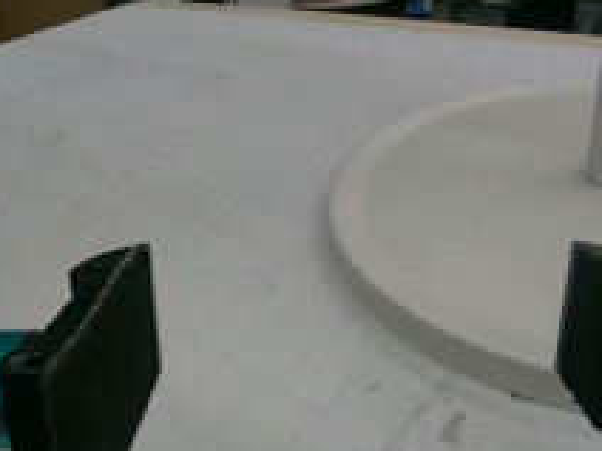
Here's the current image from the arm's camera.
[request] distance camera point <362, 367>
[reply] 177 mm
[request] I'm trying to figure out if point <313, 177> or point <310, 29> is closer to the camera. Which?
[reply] Point <313, 177>
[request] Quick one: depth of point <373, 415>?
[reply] 161 mm
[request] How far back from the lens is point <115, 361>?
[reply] 83 mm
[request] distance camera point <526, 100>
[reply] 297 mm
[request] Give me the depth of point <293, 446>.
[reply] 156 mm
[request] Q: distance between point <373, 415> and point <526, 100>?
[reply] 195 mm
